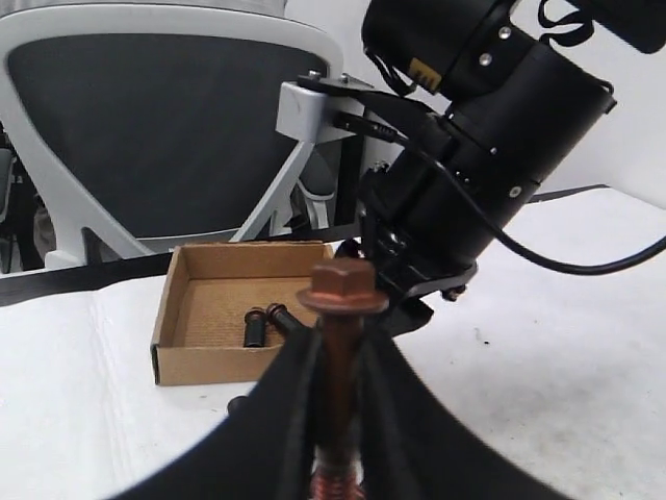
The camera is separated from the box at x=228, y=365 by 0.39 m.
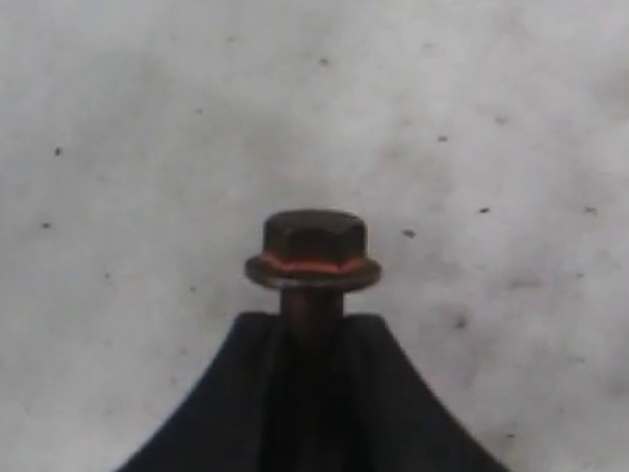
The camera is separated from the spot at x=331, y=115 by 0.14 m.
